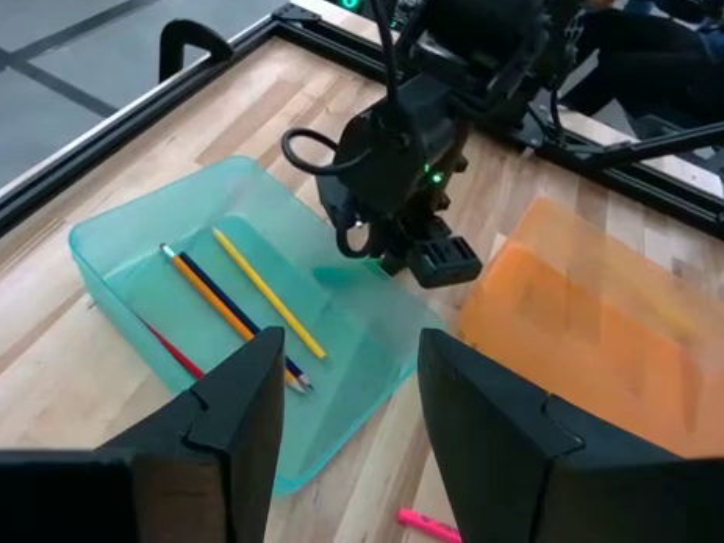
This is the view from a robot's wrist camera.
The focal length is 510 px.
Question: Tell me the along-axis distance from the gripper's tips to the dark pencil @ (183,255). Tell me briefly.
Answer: Around 34.4 centimetres to go.

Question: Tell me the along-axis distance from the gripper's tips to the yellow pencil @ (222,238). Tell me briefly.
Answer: Around 37.6 centimetres to go.

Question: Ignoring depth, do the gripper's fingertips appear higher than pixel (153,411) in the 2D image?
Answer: Yes.

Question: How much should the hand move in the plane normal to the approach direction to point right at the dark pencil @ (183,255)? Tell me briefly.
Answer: Move 13.2 centimetres to the left and 9.5 centimetres down.

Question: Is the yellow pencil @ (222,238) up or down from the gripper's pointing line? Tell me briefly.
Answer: Shift down.

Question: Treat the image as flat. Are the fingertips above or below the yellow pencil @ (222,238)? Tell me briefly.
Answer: The fingertips appear below the yellow pencil @ (222,238) in the image.

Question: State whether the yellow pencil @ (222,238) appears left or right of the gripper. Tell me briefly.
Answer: Looks like left.

